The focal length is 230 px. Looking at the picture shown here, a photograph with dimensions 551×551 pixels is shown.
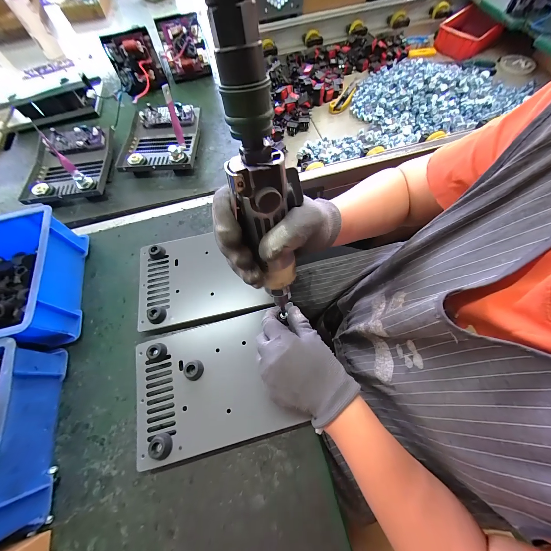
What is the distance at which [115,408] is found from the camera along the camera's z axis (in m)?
0.315

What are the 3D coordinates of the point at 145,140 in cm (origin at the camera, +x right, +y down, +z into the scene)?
(-28.3, -29.4, 51.1)

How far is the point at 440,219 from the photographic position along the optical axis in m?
0.254

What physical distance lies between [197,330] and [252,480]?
19.2 centimetres

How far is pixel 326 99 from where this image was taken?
0.672 meters

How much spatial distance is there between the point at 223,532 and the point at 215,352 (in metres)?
0.192

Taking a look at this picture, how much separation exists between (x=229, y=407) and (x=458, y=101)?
0.884 meters

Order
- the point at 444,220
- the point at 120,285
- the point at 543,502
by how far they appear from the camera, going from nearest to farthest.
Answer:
the point at 543,502
the point at 444,220
the point at 120,285

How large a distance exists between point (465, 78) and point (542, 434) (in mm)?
867

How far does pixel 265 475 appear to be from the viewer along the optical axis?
276 mm

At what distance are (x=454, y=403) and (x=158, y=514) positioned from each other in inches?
13.21

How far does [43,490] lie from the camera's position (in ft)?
0.888

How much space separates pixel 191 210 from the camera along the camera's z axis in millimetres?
449

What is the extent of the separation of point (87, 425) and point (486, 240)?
50.4 centimetres

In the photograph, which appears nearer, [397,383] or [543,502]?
[543,502]

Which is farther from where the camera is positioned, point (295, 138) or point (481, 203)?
point (295, 138)

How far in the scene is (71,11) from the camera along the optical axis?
794 millimetres

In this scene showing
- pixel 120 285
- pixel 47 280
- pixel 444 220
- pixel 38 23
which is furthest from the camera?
pixel 38 23

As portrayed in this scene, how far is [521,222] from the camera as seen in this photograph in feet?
0.628

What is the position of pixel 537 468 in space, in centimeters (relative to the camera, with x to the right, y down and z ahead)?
(17.2, 12.7, 15.4)

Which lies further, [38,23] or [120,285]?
[38,23]

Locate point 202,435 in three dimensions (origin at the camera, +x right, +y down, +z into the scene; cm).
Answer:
(-8.8, 19.2, 28.2)

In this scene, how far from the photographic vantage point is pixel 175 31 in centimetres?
54.2
